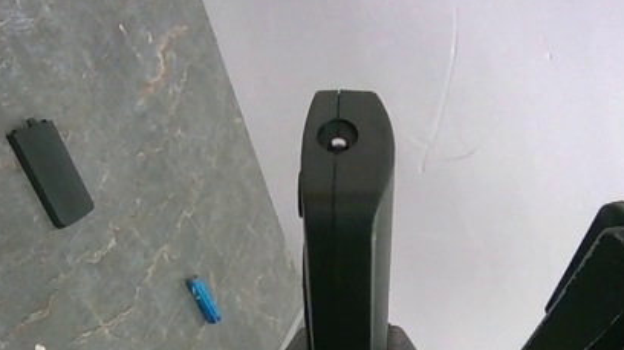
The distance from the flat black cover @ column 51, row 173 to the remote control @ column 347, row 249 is thirty-one centimetres.
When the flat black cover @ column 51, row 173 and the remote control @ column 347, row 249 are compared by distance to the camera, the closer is the remote control.
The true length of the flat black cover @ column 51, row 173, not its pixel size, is six centimetres.
